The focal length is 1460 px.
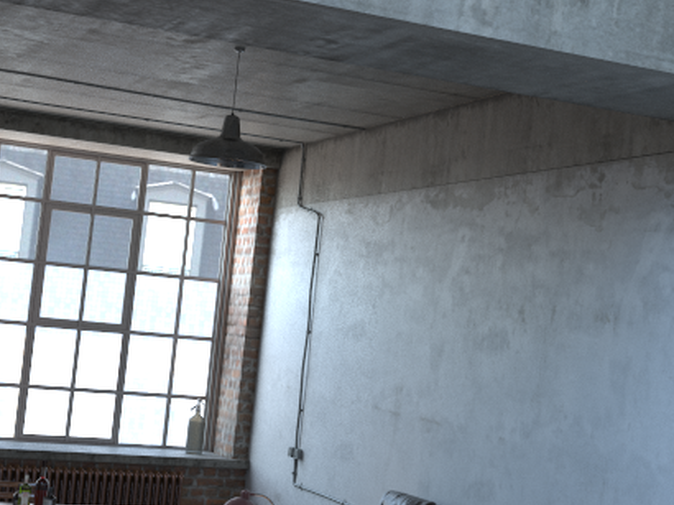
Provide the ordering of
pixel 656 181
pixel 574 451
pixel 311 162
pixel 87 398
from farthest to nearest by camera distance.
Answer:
1. pixel 87 398
2. pixel 311 162
3. pixel 574 451
4. pixel 656 181

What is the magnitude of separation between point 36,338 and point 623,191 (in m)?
7.69

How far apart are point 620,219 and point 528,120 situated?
57.5 inches

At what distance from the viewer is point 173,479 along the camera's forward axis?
14.0 m

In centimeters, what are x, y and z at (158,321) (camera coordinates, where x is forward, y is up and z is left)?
(1496, -69, 178)

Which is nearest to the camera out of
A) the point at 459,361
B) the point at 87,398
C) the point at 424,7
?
the point at 424,7

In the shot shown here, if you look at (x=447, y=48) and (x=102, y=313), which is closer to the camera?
(x=447, y=48)

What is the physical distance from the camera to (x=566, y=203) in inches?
358

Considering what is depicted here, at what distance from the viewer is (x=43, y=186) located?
574 inches

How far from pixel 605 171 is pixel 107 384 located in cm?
743

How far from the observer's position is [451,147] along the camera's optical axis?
10.8m

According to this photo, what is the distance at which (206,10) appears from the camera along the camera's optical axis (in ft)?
20.4

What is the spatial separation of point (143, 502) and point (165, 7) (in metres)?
8.47

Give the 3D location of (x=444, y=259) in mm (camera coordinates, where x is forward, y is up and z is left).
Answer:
(10705, -48, -793)

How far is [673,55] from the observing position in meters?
6.48

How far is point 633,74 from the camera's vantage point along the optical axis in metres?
6.61

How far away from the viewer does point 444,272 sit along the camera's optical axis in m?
10.7

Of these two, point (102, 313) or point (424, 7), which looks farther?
point (102, 313)

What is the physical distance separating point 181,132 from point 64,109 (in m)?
1.23

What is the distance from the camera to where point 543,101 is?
31.3ft

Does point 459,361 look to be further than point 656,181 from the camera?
Yes

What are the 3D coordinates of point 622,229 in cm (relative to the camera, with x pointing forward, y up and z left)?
(844, 13, -167)

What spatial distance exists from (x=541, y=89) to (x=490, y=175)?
2931 mm
